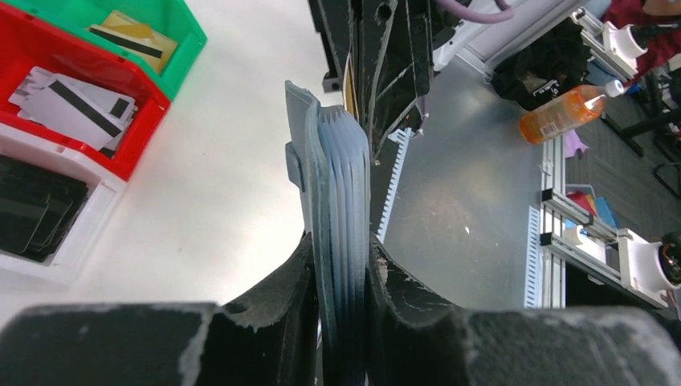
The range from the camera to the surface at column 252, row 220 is 48.2cm.
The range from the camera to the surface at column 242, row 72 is 54.3cm.
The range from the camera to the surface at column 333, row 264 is 9.1cm.
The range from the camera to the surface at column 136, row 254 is 40.8cm.
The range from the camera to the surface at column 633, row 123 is 337.5cm.
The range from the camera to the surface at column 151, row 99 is 42.5cm.
